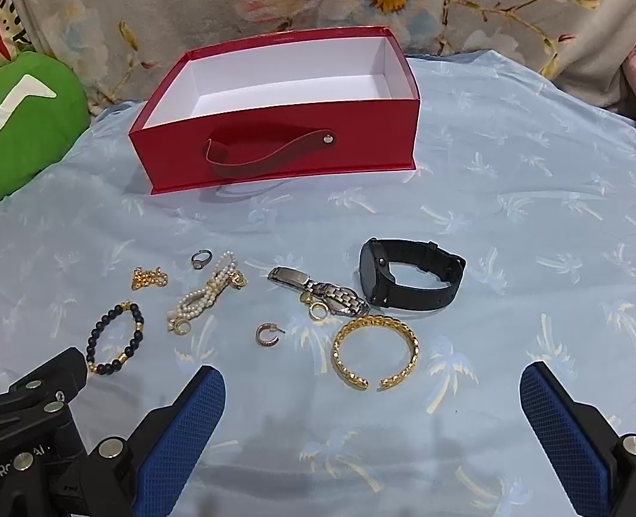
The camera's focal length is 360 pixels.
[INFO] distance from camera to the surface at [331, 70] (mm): 543
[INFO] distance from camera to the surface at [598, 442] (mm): 56
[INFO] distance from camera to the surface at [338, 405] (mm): 224
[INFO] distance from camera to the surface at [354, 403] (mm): 223
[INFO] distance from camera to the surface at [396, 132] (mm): 370
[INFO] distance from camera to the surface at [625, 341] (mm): 219
